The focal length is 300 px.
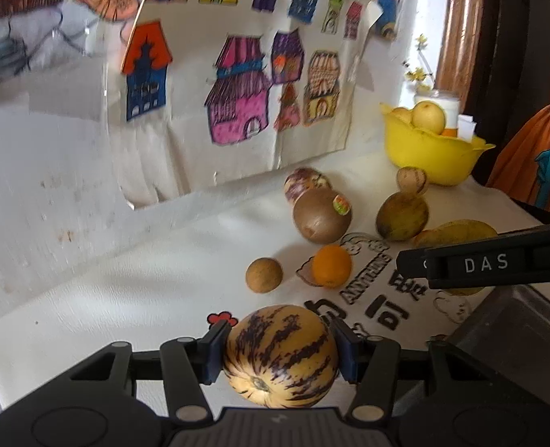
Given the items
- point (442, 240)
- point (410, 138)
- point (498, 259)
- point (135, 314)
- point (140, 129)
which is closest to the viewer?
point (498, 259)

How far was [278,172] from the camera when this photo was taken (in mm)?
377

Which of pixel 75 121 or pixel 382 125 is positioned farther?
pixel 382 125

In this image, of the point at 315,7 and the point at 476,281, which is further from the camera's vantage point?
the point at 315,7

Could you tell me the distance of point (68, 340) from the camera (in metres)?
0.166

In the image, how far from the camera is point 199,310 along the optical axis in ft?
0.693

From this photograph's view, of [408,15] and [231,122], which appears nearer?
[231,122]

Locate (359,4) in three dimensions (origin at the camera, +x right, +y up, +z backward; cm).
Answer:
(11.7, 31.8, -33.5)

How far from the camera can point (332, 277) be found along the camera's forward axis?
0.235 meters

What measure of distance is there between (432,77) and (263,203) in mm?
424

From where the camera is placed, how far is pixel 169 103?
23.2 centimetres

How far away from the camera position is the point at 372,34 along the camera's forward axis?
40.6 cm

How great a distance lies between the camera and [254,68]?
277 mm

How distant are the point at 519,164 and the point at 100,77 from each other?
102.2 centimetres

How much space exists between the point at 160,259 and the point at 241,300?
0.085 meters

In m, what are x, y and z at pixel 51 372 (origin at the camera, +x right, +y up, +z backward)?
(-0.153, -0.095, -0.142)

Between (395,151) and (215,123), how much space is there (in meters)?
0.331

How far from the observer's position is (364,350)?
0.099 metres

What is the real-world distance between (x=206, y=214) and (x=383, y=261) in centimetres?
18.9

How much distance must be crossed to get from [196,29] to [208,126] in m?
0.095

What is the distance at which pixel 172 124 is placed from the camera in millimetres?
242

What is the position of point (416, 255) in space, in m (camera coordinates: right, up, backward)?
(0.078, -0.016, -0.152)

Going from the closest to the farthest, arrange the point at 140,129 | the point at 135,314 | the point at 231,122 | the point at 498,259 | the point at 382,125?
the point at 498,259 → the point at 135,314 → the point at 140,129 → the point at 231,122 → the point at 382,125
